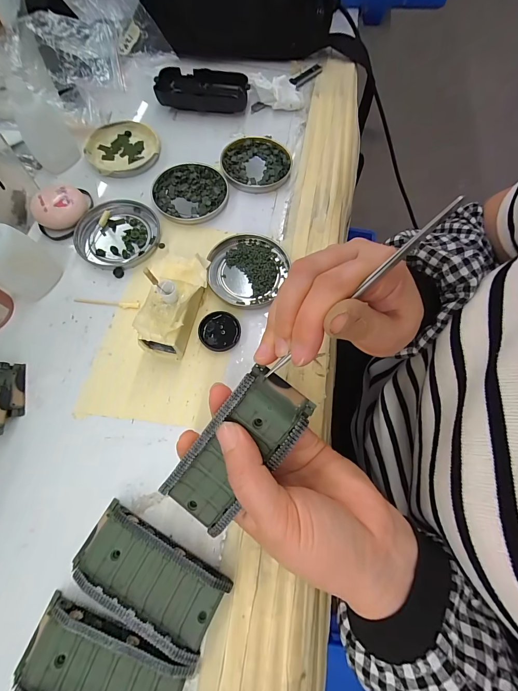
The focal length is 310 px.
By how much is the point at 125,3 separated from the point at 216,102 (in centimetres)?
19.7

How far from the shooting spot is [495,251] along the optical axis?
28.8cm

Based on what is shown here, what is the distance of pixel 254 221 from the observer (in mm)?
320

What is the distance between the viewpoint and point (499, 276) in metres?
0.200

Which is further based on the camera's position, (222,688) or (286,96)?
(286,96)

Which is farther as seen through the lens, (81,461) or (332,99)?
(332,99)

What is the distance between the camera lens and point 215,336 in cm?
27.5

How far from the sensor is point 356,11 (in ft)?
1.594

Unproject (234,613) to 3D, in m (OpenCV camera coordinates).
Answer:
(-0.016, 0.167, 0.209)

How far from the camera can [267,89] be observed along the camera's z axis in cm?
36.2

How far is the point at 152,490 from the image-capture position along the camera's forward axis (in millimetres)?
236

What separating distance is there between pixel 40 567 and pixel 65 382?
12.4 centimetres

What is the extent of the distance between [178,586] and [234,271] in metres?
0.244

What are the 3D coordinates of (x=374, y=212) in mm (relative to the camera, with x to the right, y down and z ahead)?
(535, -624, 1395)

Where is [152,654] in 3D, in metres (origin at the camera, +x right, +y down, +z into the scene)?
(-0.061, 0.176, 0.192)

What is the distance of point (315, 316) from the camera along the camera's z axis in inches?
6.00

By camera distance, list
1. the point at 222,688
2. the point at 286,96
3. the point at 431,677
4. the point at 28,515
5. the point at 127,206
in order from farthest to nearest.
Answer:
the point at 286,96 → the point at 127,206 → the point at 28,515 → the point at 222,688 → the point at 431,677

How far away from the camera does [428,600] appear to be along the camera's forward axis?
0.183 metres

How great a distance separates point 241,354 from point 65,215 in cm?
21.9

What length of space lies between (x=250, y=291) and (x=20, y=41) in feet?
1.454

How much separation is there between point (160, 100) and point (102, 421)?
372 mm

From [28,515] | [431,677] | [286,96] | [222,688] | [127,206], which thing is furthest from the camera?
[286,96]
